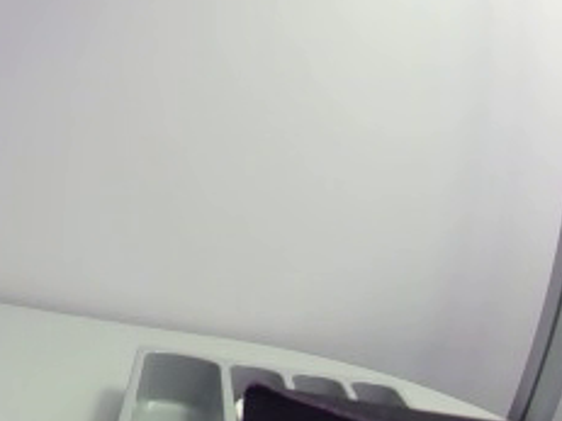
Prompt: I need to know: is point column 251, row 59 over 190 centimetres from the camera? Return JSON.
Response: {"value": false}

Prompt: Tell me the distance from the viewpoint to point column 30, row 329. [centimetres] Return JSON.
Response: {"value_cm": 64.2}

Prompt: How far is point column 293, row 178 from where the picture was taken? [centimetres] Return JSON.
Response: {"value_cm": 82.0}

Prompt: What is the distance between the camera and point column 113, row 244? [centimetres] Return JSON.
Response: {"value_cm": 77.0}

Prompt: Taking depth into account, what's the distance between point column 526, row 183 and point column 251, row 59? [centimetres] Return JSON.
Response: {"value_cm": 52.3}

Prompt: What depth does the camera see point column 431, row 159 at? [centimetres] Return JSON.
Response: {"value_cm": 87.1}

